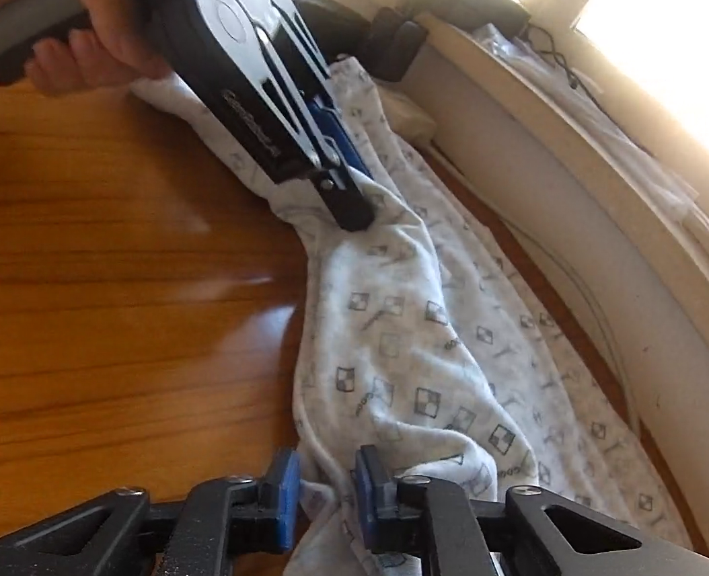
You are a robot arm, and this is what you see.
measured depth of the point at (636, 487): 25.0cm
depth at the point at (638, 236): 31.0cm
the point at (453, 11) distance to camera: 42.3cm
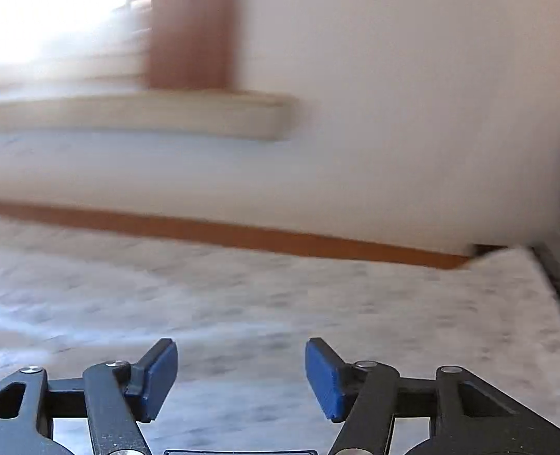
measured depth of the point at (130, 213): 32.9cm
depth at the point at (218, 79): 27.7cm
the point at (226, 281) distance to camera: 25.4cm
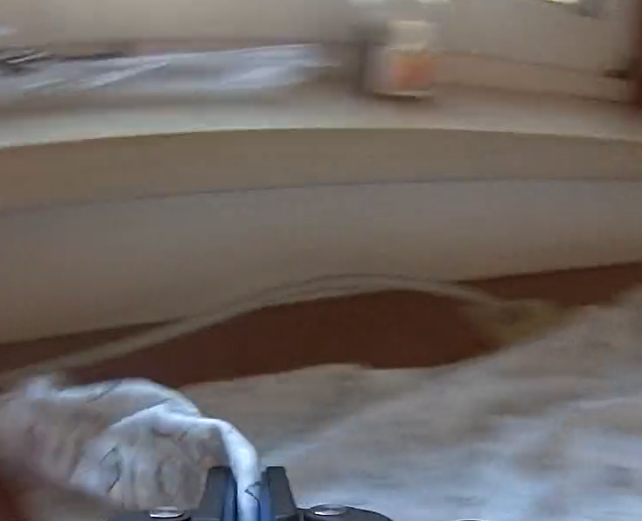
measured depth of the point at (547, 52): 51.6cm
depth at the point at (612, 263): 50.2cm
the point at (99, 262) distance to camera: 30.8cm
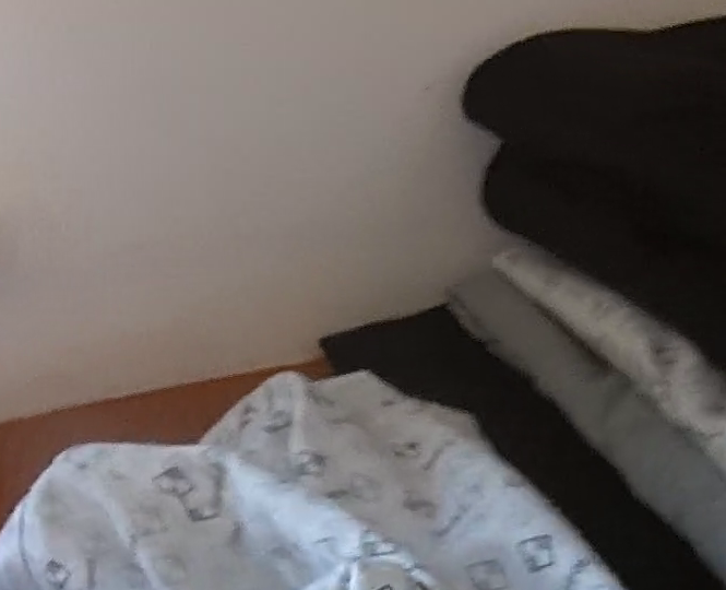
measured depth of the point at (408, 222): 43.1cm
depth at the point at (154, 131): 38.0cm
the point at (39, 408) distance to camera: 41.2cm
